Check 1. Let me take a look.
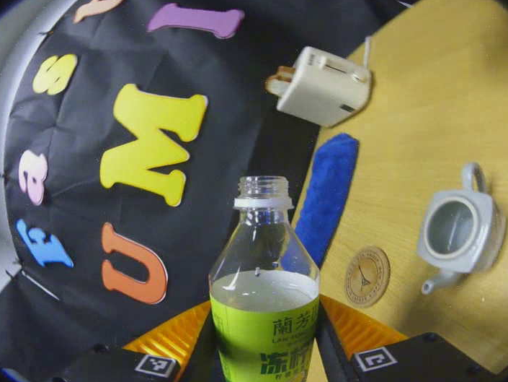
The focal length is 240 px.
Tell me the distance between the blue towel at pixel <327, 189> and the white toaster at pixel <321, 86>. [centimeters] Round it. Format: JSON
{"result_cm": 20}
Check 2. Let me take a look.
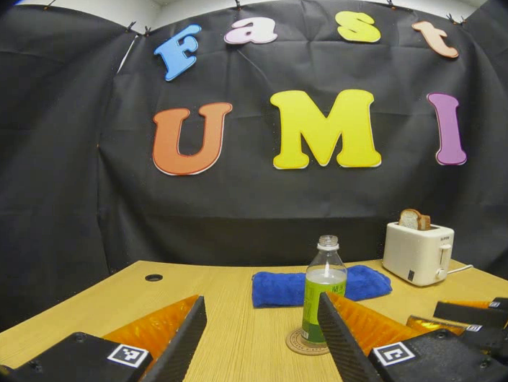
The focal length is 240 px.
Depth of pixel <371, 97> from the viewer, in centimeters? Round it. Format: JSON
{"result_cm": 57}
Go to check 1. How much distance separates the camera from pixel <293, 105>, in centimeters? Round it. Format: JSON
{"result_cm": 43}
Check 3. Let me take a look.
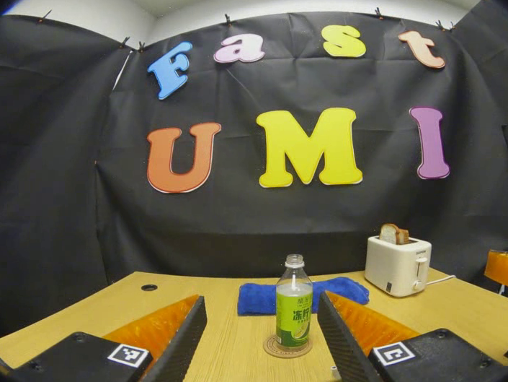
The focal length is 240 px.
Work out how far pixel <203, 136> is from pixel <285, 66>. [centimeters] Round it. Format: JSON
{"result_cm": 39}
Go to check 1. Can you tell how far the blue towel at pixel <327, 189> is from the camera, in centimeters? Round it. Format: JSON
{"result_cm": 39}
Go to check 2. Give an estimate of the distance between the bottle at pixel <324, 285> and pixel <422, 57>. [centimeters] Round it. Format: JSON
{"result_cm": 96}
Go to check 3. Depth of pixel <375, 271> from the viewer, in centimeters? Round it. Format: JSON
{"result_cm": 51}
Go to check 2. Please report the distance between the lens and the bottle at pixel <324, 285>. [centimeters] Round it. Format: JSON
{"result_cm": 23}
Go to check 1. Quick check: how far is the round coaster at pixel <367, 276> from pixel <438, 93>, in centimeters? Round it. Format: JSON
{"result_cm": 27}
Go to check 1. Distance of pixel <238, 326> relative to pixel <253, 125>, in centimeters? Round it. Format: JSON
{"result_cm": 50}
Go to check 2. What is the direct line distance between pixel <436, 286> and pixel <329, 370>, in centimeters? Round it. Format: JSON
{"result_cm": 37}
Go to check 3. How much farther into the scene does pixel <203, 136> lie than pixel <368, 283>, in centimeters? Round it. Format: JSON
{"result_cm": 16}
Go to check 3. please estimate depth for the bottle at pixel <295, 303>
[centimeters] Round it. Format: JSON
{"result_cm": 26}
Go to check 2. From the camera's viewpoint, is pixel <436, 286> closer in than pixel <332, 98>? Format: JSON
{"result": true}
